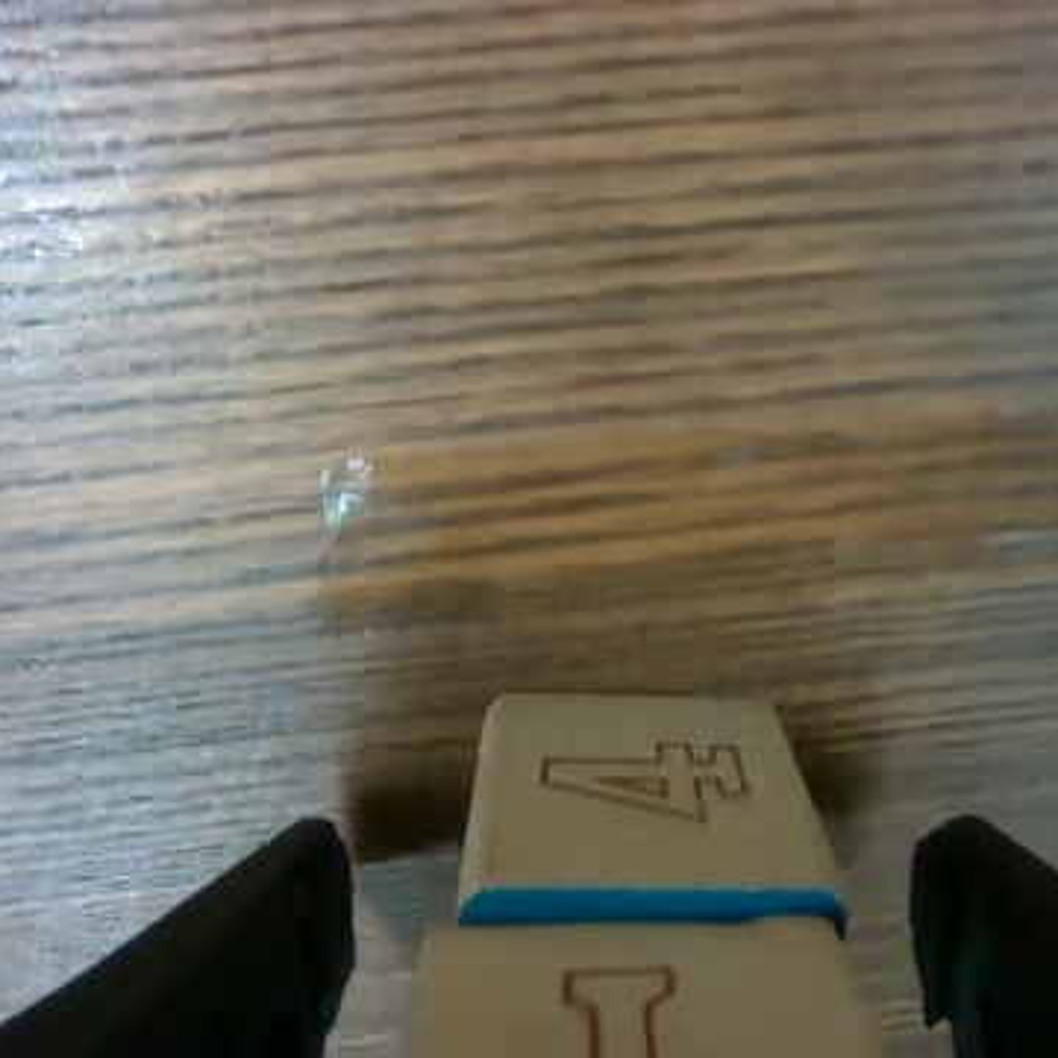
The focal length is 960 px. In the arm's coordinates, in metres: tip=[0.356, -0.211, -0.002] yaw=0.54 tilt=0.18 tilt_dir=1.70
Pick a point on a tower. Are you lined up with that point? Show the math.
Tower: pixel (648, 771)
Where the gripper would land: (636, 813)
Gap right in the picture ≈ 0.000 m
Gap up in the picture ≈ 0.013 m
Picture right, in the arm's axes = (cos(yaw), sin(yaw)) = (cos(0.54), sin(0.54)) = (0.858, 0.514)
Picture up, in the arm's axes = (-sin(yaw), cos(yaw)) = (-0.514, 0.858)
Move = gap right · picture right + gap up · picture up = 0.000 · (0.858, 0.514) + 0.013 · (-0.514, 0.858) = (-0.007, 0.011) m
New position = tip + move = (0.356, -0.211) + (-0.007, 0.011) = (0.349, -0.200) m
Length of the move = √((-0.007)² + 0.011²) = 0.013 m
Lined up (within 0.02 m)? 0.013 < 0.02, so yes
